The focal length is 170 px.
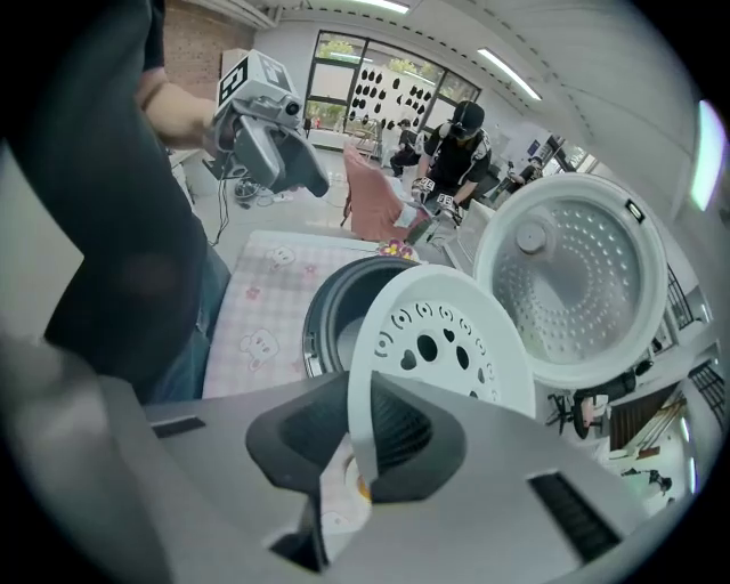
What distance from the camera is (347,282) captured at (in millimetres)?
217

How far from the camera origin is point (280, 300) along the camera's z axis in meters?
0.413

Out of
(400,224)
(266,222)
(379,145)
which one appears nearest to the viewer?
(400,224)

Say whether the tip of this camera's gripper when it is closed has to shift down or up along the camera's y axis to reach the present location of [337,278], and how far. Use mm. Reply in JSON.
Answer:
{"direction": "up", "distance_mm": 66}

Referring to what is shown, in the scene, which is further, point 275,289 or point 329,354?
point 275,289

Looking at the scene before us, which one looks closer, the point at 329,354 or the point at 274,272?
the point at 329,354

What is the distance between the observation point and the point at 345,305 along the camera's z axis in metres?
0.215

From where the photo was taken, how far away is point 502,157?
2.421 metres

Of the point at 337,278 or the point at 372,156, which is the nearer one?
the point at 337,278

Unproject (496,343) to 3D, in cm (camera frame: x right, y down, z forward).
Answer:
(14.1, 5.8, 15.3)

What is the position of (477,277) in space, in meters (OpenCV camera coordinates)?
(0.188, -0.019, 0.257)

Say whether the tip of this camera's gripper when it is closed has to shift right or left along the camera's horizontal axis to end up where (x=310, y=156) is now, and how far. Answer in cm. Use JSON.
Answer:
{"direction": "left", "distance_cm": 6.1}

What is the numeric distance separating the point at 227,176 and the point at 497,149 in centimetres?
446.1

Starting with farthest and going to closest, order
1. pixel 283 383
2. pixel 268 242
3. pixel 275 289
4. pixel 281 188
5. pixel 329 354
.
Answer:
pixel 268 242, pixel 275 289, pixel 283 383, pixel 281 188, pixel 329 354

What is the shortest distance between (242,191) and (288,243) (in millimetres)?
1963

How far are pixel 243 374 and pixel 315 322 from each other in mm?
277

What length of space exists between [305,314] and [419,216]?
1.249m

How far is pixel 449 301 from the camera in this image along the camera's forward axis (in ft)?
0.541

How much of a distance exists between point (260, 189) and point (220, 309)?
2.310 meters

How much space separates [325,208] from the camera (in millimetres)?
2003

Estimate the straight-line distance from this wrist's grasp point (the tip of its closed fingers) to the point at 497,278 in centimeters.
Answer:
26.4

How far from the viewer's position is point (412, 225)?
1.357 metres

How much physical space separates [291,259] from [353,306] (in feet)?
1.132

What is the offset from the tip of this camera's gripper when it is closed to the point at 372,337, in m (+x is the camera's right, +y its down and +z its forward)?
(0.012, -0.021, 0.005)

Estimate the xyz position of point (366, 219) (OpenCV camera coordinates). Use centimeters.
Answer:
(1.8, -54.4, 128.8)

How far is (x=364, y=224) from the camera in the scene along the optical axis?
133.6 centimetres

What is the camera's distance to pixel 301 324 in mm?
397
